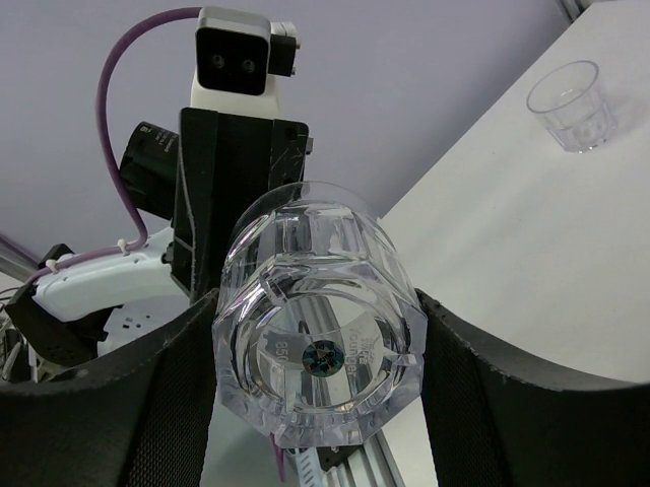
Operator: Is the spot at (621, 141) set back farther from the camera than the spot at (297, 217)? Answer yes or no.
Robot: yes
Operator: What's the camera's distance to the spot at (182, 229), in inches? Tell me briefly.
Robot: The spot at (182, 229) sits 9.3 in from the camera.
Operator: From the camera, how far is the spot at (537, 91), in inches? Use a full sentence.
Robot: Relative to the camera, the spot at (537, 91) sits at a depth of 20.7 in.
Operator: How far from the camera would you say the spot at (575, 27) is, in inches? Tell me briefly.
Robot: The spot at (575, 27) sits 26.9 in from the camera.
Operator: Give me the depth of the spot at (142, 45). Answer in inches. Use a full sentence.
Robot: By my estimate, the spot at (142, 45) is 24.5 in from the camera.
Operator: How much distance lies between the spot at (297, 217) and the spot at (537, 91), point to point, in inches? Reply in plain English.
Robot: Straight-line distance, the spot at (297, 217) to the spot at (537, 91): 20.5 in.
